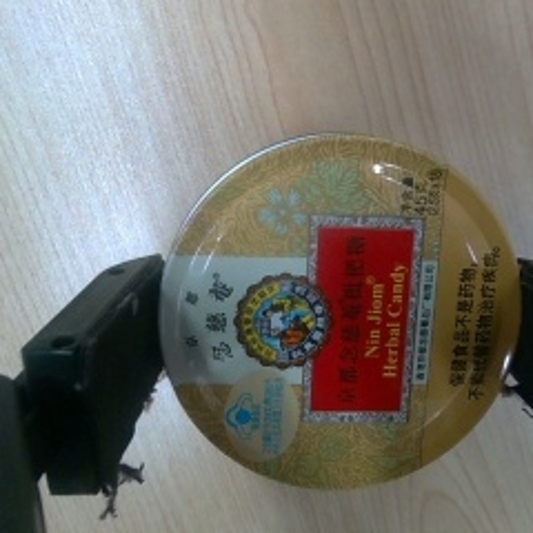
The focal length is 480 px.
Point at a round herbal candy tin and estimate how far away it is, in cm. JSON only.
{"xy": [340, 312], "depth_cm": 7.9}
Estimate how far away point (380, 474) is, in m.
0.086
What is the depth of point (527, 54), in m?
0.123
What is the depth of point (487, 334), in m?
0.083
